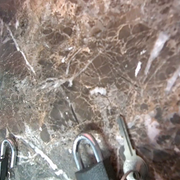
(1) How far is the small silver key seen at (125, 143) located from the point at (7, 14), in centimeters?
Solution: about 20.2 cm
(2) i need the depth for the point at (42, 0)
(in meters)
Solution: about 0.172 m
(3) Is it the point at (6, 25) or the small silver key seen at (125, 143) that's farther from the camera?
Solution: the point at (6, 25)
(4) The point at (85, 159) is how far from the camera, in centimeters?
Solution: about 13.5 cm
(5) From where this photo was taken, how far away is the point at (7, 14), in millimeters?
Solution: about 225 mm
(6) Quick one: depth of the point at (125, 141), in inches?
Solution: about 4.2 in
